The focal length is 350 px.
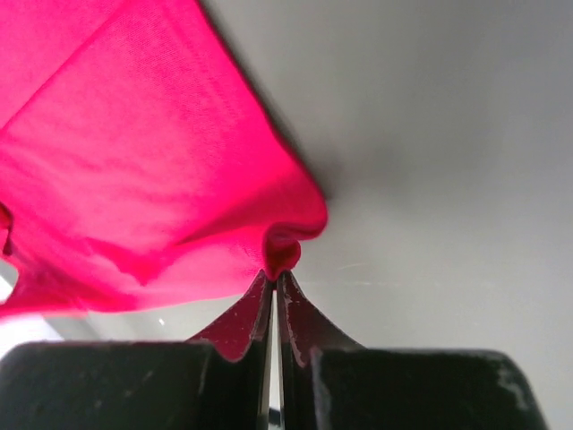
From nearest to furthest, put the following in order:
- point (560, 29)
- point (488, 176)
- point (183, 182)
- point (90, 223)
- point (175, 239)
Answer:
1. point (560, 29)
2. point (488, 176)
3. point (183, 182)
4. point (175, 239)
5. point (90, 223)

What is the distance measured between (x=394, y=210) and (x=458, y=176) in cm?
3.2

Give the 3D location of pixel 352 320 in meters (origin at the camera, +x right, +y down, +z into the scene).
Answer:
(0.042, 0.065, 0.222)

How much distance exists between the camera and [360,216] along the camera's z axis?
167 millimetres

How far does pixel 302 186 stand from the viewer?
16.8 centimetres

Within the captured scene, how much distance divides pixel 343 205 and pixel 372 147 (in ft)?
0.12

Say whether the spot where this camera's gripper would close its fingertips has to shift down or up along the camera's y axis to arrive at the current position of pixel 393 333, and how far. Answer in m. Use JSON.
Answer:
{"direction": "down", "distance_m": 0.050}

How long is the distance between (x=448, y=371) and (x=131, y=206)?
26.2 centimetres

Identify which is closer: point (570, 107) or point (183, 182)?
point (570, 107)

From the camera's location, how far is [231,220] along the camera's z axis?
0.21m

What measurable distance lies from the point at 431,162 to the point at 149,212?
7.60 inches

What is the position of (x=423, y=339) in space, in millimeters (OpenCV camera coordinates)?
(79, 70, 199)

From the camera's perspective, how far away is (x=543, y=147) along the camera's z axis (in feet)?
0.37

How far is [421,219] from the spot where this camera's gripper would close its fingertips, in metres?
0.07

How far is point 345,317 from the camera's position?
0.23m

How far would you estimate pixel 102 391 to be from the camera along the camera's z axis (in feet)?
0.10

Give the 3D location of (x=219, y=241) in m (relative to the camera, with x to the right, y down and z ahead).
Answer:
(-0.040, 0.014, 0.211)

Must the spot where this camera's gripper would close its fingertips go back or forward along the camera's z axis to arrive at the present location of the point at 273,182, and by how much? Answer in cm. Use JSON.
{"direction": "forward", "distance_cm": 2.5}

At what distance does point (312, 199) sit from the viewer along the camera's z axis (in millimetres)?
171

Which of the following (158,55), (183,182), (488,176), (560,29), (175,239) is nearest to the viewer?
(560,29)

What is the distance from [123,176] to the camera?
0.796 ft

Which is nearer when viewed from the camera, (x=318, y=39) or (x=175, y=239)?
(x=318, y=39)

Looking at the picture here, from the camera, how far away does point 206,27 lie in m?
0.14

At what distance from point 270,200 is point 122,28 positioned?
0.353ft

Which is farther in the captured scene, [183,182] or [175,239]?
[175,239]

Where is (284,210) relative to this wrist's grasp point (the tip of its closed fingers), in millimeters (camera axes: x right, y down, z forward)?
(3, -24, 33)

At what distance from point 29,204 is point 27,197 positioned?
0.01 metres
